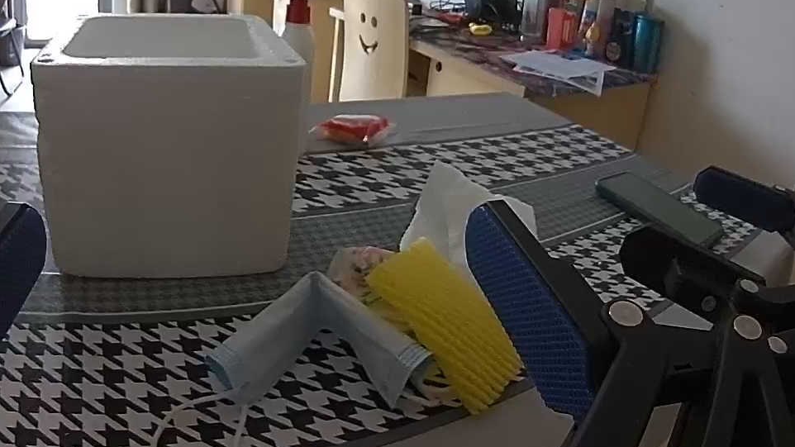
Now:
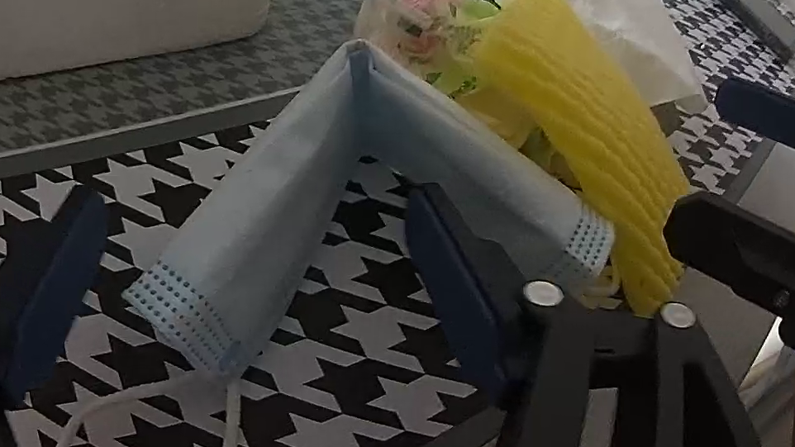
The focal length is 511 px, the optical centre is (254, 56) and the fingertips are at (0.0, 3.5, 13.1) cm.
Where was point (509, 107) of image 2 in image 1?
[389, 305]
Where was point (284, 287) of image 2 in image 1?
[274, 374]
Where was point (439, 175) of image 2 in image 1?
[349, 331]
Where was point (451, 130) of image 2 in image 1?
[356, 313]
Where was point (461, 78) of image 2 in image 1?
[374, 293]
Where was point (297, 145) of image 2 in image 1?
[281, 310]
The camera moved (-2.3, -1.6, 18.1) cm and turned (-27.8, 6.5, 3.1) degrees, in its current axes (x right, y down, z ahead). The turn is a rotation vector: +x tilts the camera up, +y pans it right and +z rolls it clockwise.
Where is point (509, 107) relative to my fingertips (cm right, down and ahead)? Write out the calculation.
In image 1: (389, 305)
Lens distortion: large, but it mostly cancels out here
Corrected for the turn = (389, 305) rotated by (27.8, -6.5, -3.1) degrees = (323, 32)
Parallax in x = 323 - 509 = -186 px
Pixels from centre = 323 - 254 = 69 px
Depth = (focal length · move right - pixels from centre · move ahead) / parallax = (511 · (-2.3) - 69 · 18.1) / (-186) = (-1175.3 - 1248.9) / (-186) = -2424.2 / (-186) = 13.0 cm
Right of the camera ≈ 7.1 cm
Down from the camera ≈ 1.4 cm
From the fingertips = (right, down, depth) - fingertips = (7.1, 1.4, 13.0) - (0.0, 3.5, 13.1) = (7.1, -2.1, -0.1) cm
If I closed now, would that point be between the fingertips? no
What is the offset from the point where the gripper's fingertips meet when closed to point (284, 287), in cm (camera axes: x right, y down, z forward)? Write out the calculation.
In image 1: (274, 374)
Lens distortion: too large to triangulate
Depth by eye ≈ 11.6 cm
Right of the camera ≈ 0.7 cm
Down from the camera ≈ 5.7 cm
From the fingertips = (right, down, depth) - fingertips = (0.7, 5.7, 11.6) - (0.0, 3.5, 13.1) = (0.7, 2.2, -1.5) cm
If I closed now, would that point be between the fingertips? maybe
